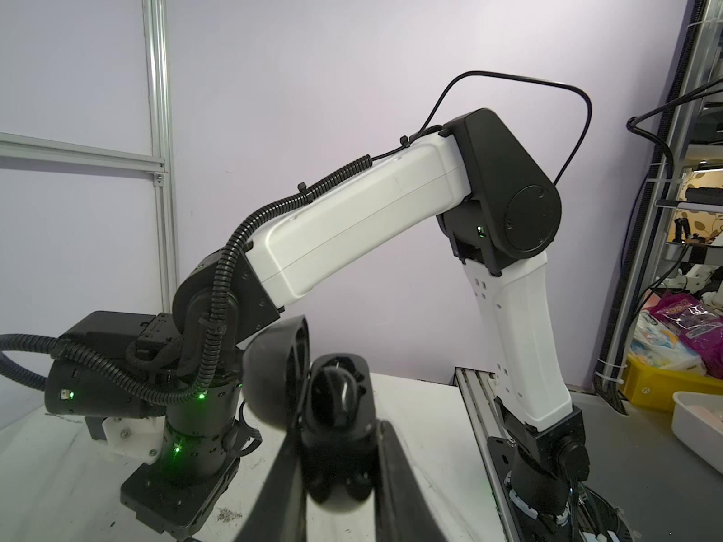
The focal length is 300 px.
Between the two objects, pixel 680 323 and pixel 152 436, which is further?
pixel 680 323

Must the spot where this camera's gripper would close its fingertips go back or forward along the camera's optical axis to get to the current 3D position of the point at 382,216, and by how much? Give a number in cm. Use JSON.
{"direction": "forward", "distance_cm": 14.0}

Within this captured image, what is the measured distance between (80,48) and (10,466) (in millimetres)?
610

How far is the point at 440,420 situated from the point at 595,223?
47.7cm

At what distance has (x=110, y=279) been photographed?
598 mm

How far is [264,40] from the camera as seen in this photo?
61.7 cm

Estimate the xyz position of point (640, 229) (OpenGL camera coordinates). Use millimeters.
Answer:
(528, 75, -614)

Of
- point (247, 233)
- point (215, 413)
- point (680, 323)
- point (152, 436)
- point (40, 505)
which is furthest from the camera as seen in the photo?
point (680, 323)

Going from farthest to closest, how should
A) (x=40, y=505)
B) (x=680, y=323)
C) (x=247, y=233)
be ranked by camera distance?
(x=680, y=323) → (x=40, y=505) → (x=247, y=233)

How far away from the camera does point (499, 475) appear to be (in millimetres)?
454

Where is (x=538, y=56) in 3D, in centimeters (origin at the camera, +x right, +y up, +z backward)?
(32.5, 37.3, -58.0)

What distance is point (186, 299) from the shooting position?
20.5 centimetres

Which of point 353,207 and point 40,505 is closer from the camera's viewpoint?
point 353,207

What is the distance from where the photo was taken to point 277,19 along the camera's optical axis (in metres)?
0.605

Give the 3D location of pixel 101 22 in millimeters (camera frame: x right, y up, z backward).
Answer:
(-473, 424, -520)

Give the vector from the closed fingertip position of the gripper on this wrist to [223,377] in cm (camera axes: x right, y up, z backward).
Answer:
(-9.7, -2.5, -12.6)

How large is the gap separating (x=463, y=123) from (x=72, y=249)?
0.666m

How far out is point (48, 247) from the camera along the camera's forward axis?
0.478m

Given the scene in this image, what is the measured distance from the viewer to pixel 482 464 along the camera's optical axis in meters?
0.474

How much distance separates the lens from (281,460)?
0.077 meters

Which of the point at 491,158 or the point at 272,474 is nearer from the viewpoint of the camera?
the point at 272,474

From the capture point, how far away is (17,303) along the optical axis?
44.3 centimetres

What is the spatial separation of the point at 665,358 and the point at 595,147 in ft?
1.351

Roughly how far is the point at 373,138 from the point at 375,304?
0.343 meters

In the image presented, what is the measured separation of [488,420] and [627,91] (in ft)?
2.022

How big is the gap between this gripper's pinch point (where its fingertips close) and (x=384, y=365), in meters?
0.678

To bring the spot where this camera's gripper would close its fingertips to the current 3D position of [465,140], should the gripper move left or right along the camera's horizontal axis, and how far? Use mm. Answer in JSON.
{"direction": "right", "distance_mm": 82}
